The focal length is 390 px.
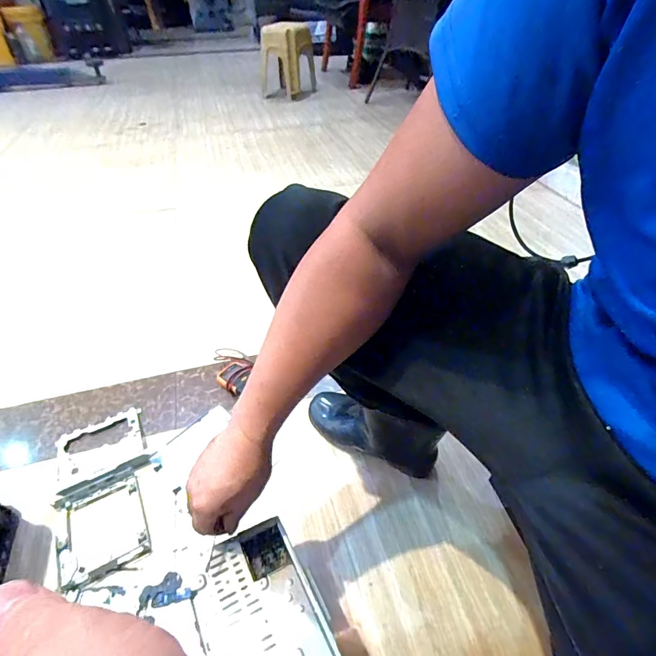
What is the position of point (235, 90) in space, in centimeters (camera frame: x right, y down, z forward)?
(-58.7, -150.8, 248.5)

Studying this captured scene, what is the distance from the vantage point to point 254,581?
1.321ft

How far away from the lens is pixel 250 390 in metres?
0.379

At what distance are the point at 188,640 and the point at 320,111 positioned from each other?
8.428 feet

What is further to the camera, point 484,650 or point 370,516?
point 370,516

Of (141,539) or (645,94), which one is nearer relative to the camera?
(645,94)

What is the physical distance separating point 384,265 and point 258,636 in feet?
1.191

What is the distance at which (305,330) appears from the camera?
353 mm

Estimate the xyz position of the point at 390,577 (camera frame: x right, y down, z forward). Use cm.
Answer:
(9.1, 36.2, 56.9)

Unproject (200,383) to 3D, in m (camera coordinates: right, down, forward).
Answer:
(-0.273, 0.119, 0.841)

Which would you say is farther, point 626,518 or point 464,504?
point 464,504

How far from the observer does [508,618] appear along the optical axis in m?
0.535

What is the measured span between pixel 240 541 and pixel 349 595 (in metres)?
0.229

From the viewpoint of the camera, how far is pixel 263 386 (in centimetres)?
36.9

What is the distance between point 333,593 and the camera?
1.823 ft

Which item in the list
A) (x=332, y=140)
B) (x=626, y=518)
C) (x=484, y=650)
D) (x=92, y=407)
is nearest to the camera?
(x=626, y=518)

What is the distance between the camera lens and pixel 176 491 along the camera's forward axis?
0.666 meters

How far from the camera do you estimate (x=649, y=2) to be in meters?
0.156

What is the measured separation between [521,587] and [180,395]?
676 mm

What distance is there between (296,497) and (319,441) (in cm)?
10.9

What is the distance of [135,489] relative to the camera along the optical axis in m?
0.669

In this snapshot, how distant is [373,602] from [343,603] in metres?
0.041

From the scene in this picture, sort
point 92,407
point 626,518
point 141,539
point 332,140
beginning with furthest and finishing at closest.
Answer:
point 332,140 > point 92,407 > point 141,539 > point 626,518
